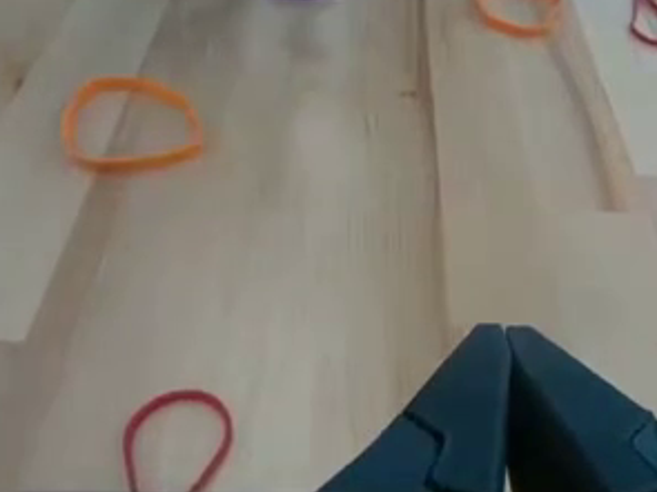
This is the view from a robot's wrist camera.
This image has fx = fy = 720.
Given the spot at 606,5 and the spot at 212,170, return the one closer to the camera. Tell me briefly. The spot at 212,170, it seems.
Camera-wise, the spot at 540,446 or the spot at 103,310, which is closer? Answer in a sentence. The spot at 540,446 is closest.
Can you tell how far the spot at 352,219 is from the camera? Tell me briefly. 28.9 cm.
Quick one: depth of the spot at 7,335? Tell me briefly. About 25.1 cm from the camera.
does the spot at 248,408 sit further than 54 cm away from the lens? No
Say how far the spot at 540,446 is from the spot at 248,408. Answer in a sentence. They're about 16.4 cm apart.
